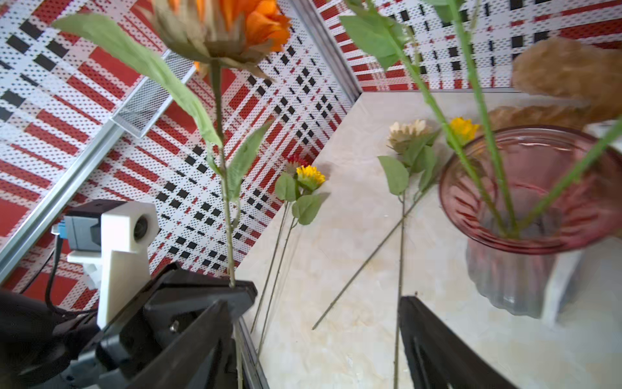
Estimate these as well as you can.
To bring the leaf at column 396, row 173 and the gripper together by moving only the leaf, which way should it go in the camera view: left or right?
left
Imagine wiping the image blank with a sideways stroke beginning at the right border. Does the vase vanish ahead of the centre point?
yes
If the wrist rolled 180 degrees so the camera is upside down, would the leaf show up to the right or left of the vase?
right
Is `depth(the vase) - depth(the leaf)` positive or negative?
negative
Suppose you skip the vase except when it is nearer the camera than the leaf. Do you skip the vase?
no
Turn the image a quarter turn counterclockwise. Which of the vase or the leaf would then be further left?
the leaf
